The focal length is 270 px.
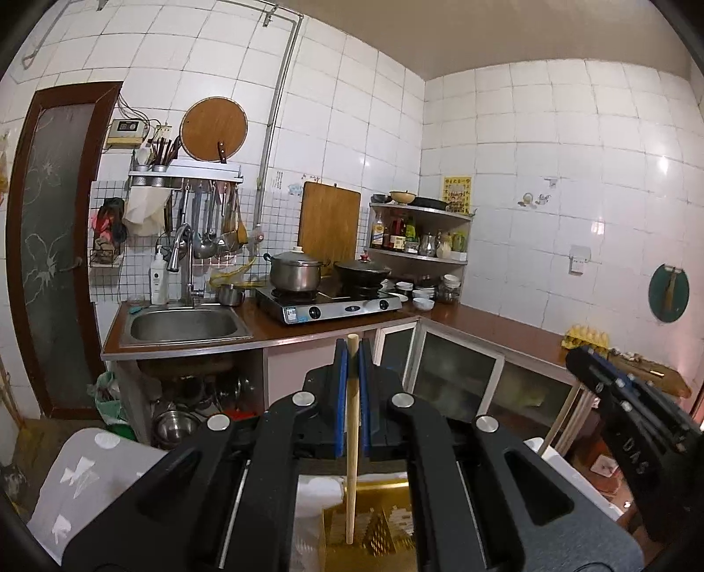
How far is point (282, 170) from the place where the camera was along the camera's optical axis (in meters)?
1.42

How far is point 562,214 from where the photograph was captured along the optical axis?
4.205 ft

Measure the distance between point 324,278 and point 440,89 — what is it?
1.95 m

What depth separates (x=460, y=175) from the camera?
185.0 cm

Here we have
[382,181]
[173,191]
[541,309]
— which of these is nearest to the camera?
[173,191]

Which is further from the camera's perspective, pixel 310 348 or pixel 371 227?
pixel 371 227

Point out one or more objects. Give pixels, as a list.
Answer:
- yellow basket [387,519]
- wooden chopstick [351,440]

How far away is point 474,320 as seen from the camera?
150.6 centimetres

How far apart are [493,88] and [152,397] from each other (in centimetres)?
311.3

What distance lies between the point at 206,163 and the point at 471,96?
78.28 inches

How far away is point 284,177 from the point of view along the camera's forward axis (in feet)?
4.73

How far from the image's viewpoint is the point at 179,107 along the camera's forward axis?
3.159 feet

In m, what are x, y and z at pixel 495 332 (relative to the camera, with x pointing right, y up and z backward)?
(0.775, -0.284, -1.309)

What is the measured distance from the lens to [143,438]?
0.71m

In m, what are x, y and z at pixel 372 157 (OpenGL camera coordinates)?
(0.150, 0.877, -1.807)

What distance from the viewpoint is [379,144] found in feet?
5.98

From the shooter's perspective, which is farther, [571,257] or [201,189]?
[571,257]

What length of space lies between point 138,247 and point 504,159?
2287 mm
